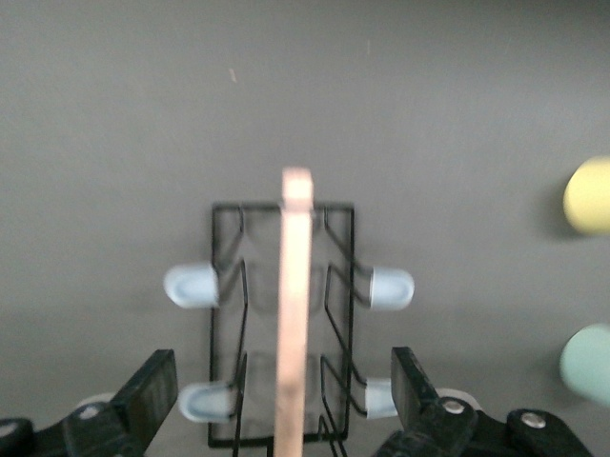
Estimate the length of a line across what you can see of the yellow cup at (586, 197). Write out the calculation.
Actual span ≈ 7.5 cm
Endpoints: (586, 161), (586, 233)
Apparent span = 233 − 161 = 72 px
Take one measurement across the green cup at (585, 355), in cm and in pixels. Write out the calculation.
Actual span ≈ 6.8 cm
Endpoints: (585, 327), (585, 396)
Apparent span = 396 − 327 = 69 px
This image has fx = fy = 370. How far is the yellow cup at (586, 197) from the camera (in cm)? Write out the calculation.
Depth = focal length × actual span / apparent span = 370 × 7.5 / 72 = 38.5 cm
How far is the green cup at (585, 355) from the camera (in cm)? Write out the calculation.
Depth = focal length × actual span / apparent span = 370 × 6.8 / 69 = 36.5 cm
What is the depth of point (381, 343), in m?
0.369
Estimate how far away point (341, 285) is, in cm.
36.3
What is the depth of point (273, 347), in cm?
35.7
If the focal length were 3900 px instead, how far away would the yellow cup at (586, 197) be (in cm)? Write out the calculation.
Depth = focal length × actual span / apparent span = 3900 × 7.5 / 72 = 406.2 cm
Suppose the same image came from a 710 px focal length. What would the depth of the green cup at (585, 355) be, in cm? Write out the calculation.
Depth = focal length × actual span / apparent span = 710 × 6.8 / 69 = 70.0 cm
